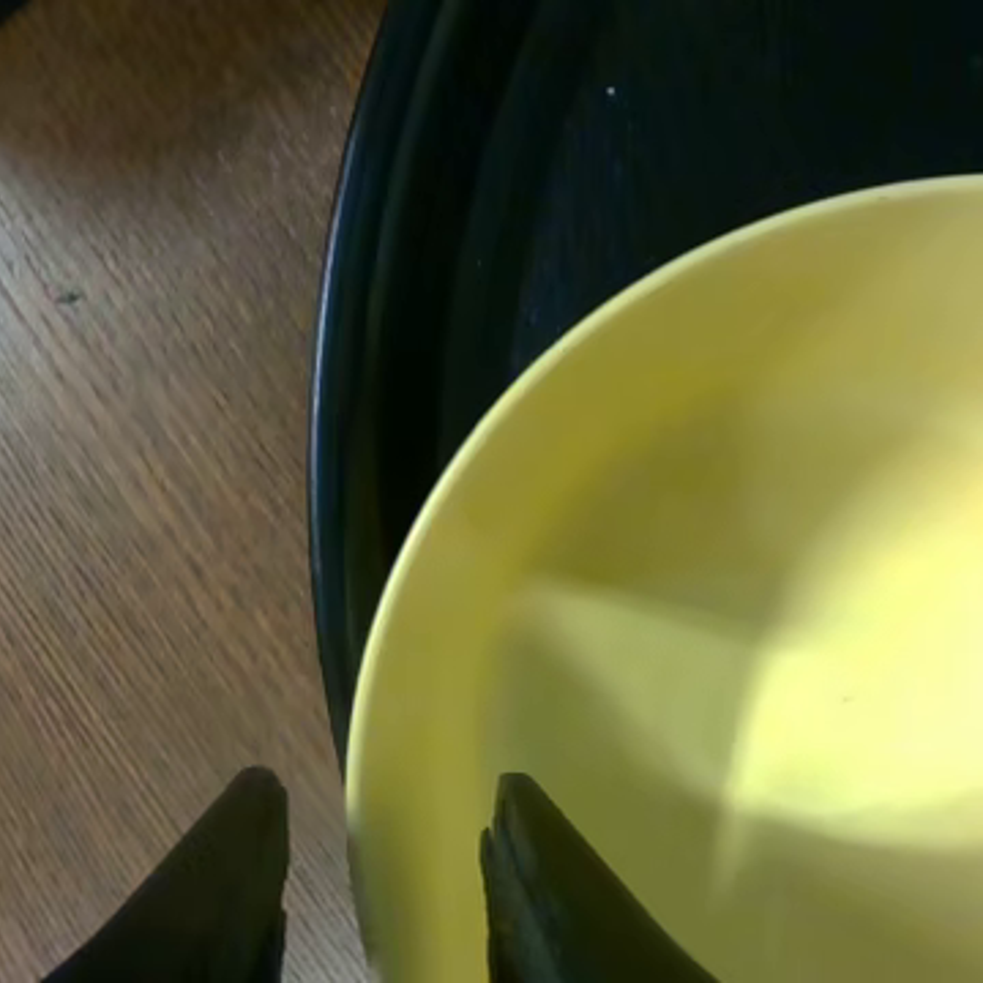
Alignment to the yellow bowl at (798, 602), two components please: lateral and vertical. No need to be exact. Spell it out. Two inches right, then zero inches up
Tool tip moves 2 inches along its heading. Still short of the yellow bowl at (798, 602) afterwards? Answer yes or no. No
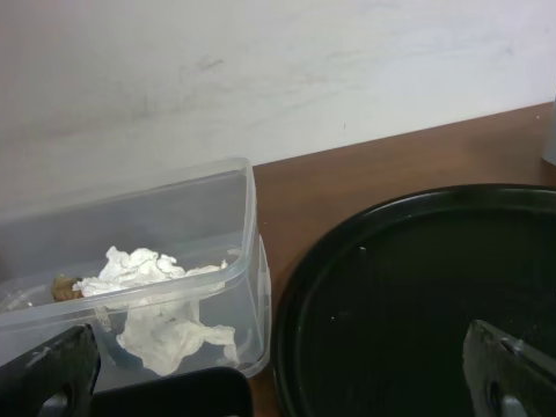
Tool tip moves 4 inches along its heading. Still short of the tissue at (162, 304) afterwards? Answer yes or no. Yes
